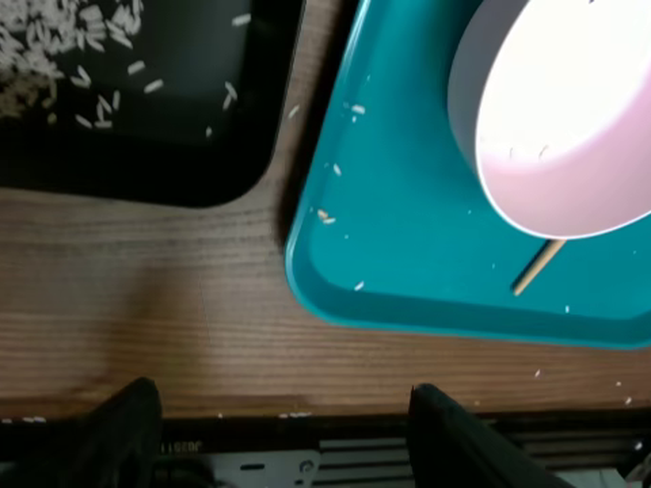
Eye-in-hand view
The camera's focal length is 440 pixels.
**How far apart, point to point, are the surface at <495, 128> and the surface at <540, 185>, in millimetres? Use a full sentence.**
The distance of the surface at <495, 128> from the surface at <540, 185> is about 37 mm.

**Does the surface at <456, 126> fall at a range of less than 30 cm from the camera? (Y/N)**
Y

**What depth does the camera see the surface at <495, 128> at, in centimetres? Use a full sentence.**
The distance from the camera to the surface at <495, 128> is 20.2 cm.

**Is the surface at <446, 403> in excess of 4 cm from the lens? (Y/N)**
Y

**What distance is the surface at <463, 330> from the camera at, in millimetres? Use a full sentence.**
The surface at <463, 330> has a depth from the camera of 265 mm.

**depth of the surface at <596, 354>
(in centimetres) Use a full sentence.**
The camera sees the surface at <596, 354> at a depth of 34.3 cm.

